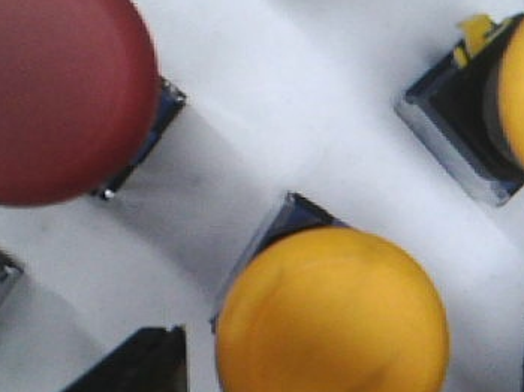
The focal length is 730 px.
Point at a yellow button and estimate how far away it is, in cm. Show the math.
Location: (334, 340)
Opposite edges: (217, 345), (448, 345)
Apparent size = 448 - 217 = 231 px
Physical size ≈ 3.7 cm
Distance = focal length * physical size / apparent size = 730 * 3.7 / 231 = 11.7 cm
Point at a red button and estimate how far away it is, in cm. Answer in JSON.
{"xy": [18, 83], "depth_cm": 10.4}
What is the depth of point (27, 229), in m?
0.178
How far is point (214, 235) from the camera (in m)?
0.186
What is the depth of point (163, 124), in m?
0.164
